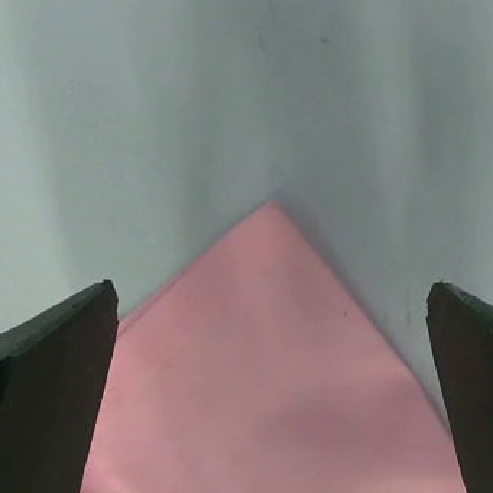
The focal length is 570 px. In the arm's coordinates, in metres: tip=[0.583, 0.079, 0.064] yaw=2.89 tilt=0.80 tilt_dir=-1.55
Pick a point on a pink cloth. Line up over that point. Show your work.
Pink cloth: pixel (271, 443)
Where the gripper would land: (305, 266)
Gap right in the image ≈ -0.014 m
Gap up in the image ≈ -0.067 m
Image right, in the arm's axes = (cos(yaw), sin(yaw)) = (cos(2.89), sin(2.89)) = (-0.969, 0.249)
Image up, in the arm's axes = (-sin(yaw), cos(yaw)) = (-0.249, -0.969)
Move = gap right * image right + gap up * image up = -0.014 * (-0.969, 0.249) + (-0.067) * (-0.249, -0.969) = (0.030, 0.061) m
Target = tip + move = (0.583, 0.079) + (0.030, 0.061) = (0.613, 0.140) m
Length of the move = sqrt(0.030^2 + 0.061^2) = 0.068 m
Lined up before the move (within 0.02 m)? 0.068 >= 0.02, so no
